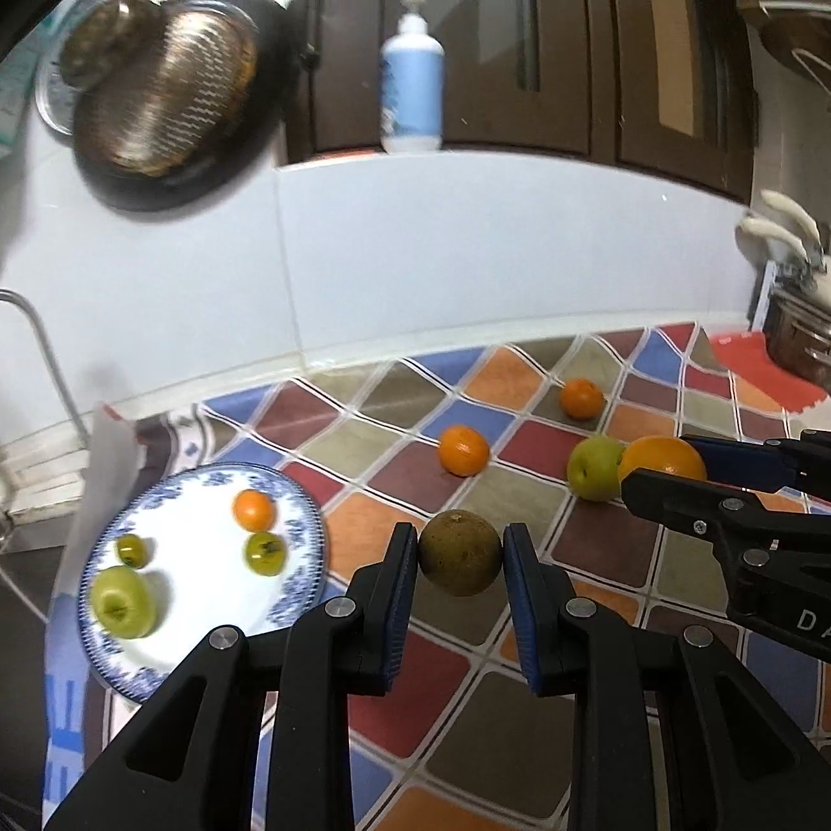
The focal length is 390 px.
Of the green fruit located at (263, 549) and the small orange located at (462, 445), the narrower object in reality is the green fruit.
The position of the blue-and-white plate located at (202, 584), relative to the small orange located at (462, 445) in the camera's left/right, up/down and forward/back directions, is 18.1 centimetres left, 9.6 centimetres down and 8.0 centimetres back.
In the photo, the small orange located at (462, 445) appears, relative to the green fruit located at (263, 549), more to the right.
